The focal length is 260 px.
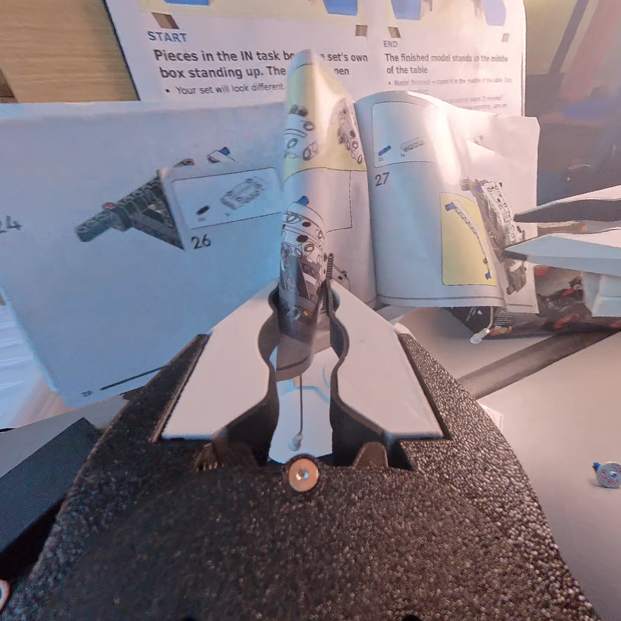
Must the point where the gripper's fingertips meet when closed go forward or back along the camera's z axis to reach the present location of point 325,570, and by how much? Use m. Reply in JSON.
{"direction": "back", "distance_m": 0.112}

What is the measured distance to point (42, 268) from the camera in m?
0.116

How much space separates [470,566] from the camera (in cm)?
4.1

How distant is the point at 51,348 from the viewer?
4.86 inches

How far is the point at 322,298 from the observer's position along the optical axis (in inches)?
5.19

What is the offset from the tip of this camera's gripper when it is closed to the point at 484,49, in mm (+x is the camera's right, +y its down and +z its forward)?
(126, -173, 35)

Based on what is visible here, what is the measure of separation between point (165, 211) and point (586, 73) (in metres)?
0.691

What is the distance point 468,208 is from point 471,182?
0.028 meters

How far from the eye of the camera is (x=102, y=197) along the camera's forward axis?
4.61 inches

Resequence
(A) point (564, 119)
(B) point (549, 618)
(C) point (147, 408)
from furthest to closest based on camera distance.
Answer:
(A) point (564, 119) → (C) point (147, 408) → (B) point (549, 618)

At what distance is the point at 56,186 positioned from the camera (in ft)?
0.365

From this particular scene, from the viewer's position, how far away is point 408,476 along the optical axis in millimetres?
52

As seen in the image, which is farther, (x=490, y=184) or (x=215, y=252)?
(x=490, y=184)

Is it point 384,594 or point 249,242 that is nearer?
point 384,594

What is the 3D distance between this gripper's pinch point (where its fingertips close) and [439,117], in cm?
14.2

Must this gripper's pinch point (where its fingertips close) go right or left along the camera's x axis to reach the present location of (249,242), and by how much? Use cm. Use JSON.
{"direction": "left", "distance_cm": 3.3}

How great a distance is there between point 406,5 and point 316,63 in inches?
4.31

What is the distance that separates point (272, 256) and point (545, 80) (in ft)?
2.150

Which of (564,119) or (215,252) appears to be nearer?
(215,252)

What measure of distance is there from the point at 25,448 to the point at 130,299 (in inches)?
12.30

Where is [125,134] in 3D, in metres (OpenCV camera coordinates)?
(-0.082, -0.078, 0.115)

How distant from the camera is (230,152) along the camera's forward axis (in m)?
0.130

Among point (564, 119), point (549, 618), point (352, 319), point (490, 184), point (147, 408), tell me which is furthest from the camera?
point (564, 119)

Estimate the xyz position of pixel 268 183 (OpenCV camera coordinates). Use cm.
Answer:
(-2.2, -6.7, 13.8)

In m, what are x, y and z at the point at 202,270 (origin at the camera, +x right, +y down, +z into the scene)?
(-0.056, -0.021, 0.136)

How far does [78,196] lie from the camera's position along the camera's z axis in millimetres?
114
